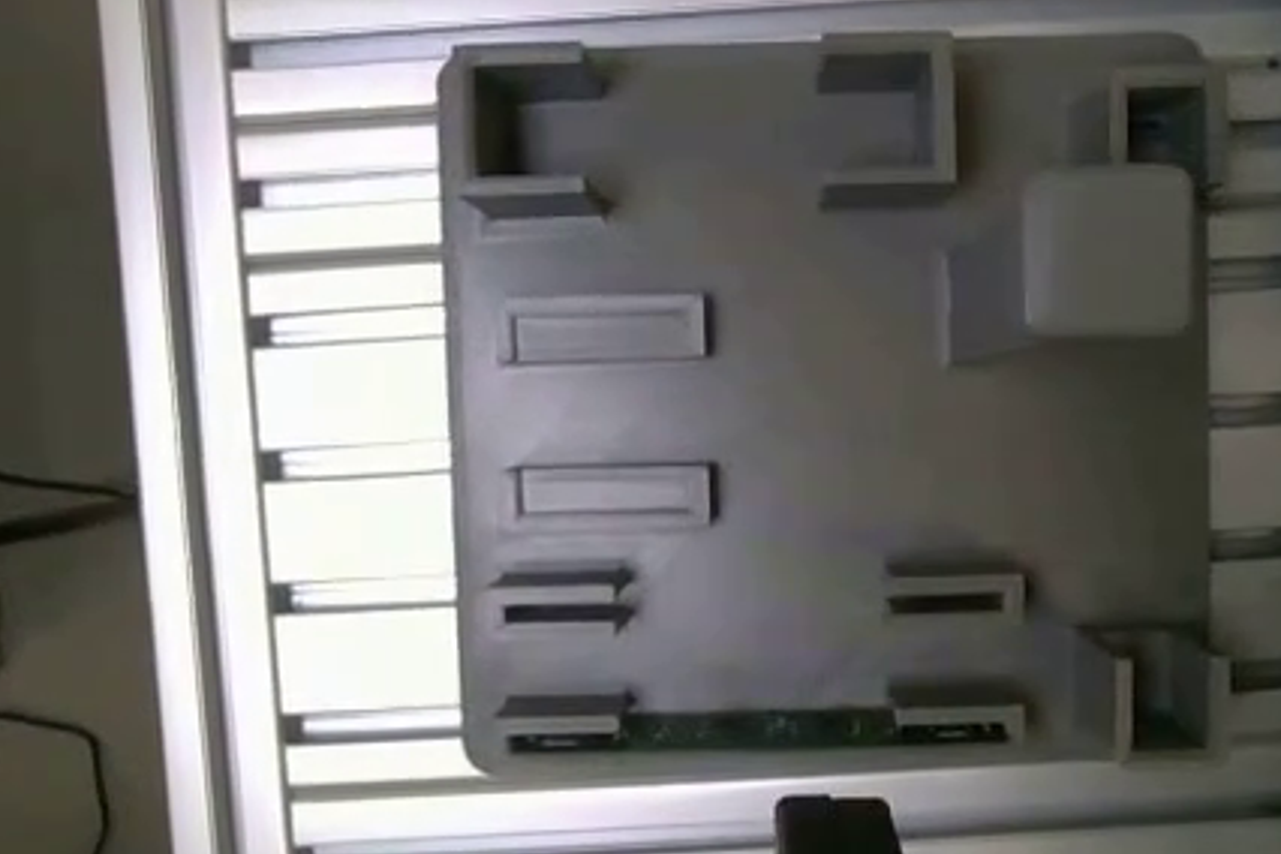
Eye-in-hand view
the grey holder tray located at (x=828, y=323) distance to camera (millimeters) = 335
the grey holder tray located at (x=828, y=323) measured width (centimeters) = 22
